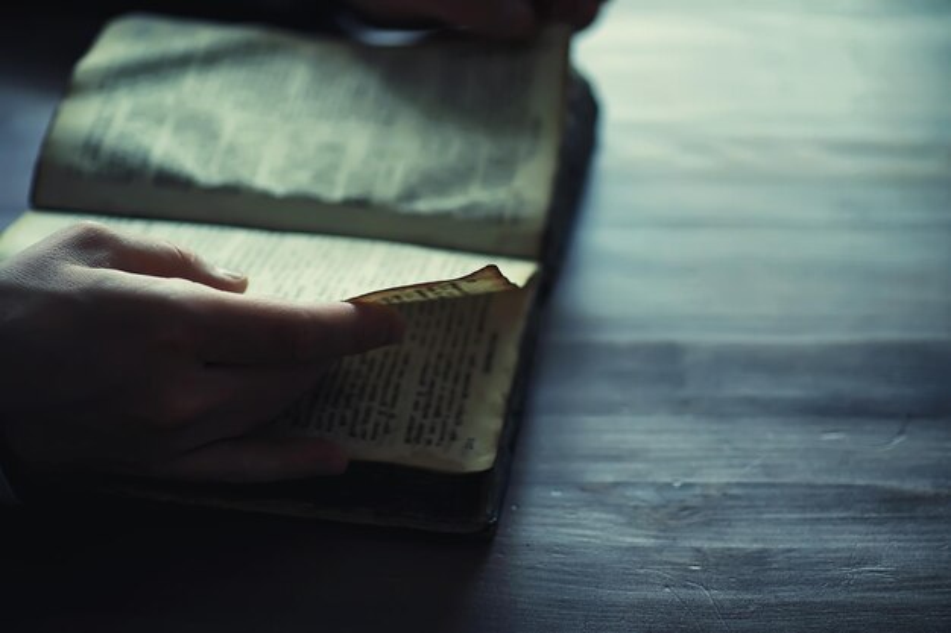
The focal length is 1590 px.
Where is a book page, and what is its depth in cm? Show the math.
Location: (312, 135)
Edge pixels: (56, 122), (558, 144)
Span in the image = √((558 − 56)² + (144 − 122)²) = 502 px
Real span ≈ 17.0 cm
Distance from the camera = focal length × real span / span in the image = 1590 × 17.0 / 502 = 53.8 cm
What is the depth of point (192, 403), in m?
0.429
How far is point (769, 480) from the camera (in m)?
0.458
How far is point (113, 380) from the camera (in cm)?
42.3
